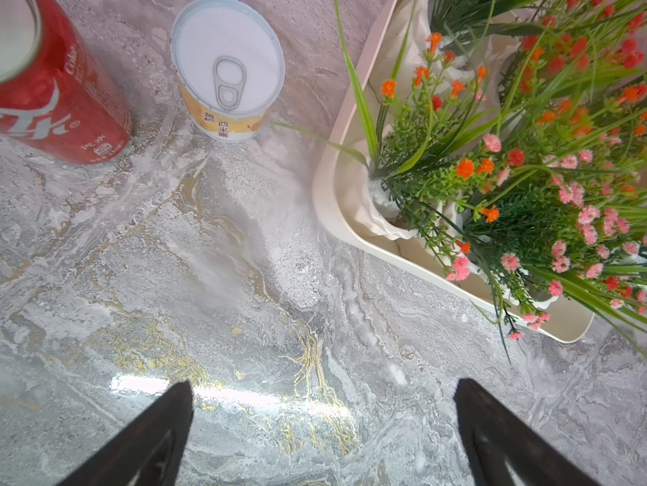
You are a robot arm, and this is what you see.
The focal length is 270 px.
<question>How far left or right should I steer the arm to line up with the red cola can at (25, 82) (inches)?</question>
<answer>4.9 inches left</answer>
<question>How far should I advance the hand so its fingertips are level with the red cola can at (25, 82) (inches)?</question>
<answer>2.6 inches</answer>
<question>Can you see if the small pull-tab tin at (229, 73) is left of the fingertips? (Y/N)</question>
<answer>Y</answer>
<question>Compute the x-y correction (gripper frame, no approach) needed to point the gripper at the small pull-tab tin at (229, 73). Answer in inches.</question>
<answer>2.6 inches left; 3.9 inches up</answer>
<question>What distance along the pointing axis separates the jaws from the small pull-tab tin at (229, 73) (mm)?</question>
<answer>155 millimetres</answer>
